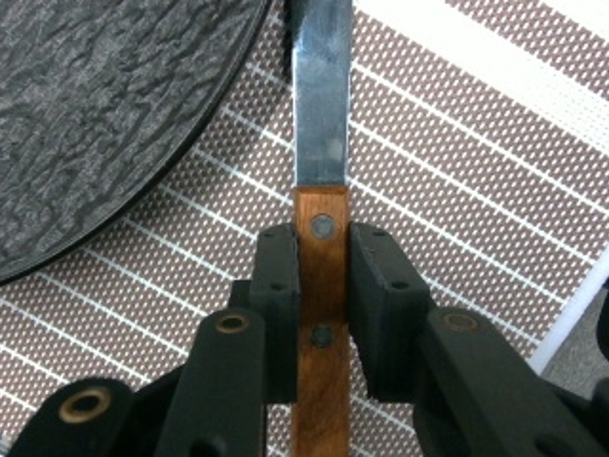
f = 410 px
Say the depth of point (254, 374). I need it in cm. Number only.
5.7
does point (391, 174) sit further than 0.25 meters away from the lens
No
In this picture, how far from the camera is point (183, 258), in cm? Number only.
10.7
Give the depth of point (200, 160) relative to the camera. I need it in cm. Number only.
10.4
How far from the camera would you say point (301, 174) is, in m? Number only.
0.087
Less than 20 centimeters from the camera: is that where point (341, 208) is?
Yes
